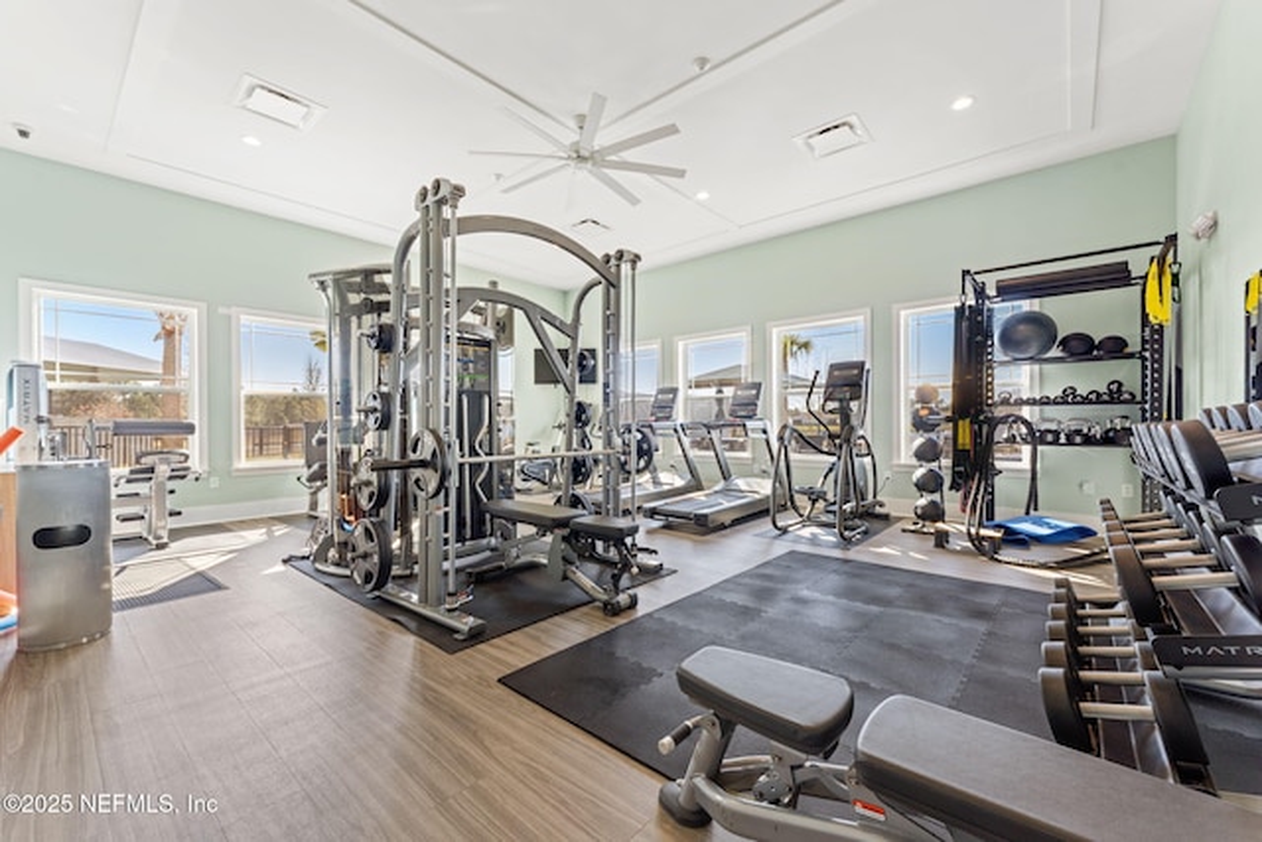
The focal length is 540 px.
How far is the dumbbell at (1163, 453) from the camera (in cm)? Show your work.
Edges: (1149, 422), (1171, 487)
Actual span ≈ 19.6 cm
Span in pixels = √((1171 - 1149)² + (487 - 422)²) = 69 px
Distance = focal length · actual span / span in pixels = 540 · 19.6 / 69 = 153.4 cm
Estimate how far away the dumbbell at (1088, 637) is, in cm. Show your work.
Edges: (1046, 635), (1144, 642)
Actual span ≈ 36.7 cm
Span in pixels = √((1144 - 1046)² + (642 - 635)²) = 98 px
Distance = focal length · actual span / span in pixels = 540 · 36.7 / 98 = 202.2 cm
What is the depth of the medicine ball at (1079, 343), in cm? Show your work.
Edges: (1057, 345), (1096, 345)
Actual span ≈ 35.5 cm
Span in pixels = 1096 - 1057 = 39 px
Distance = focal length · actual span / span in pixels = 540 · 35.5 / 39 = 491.5 cm
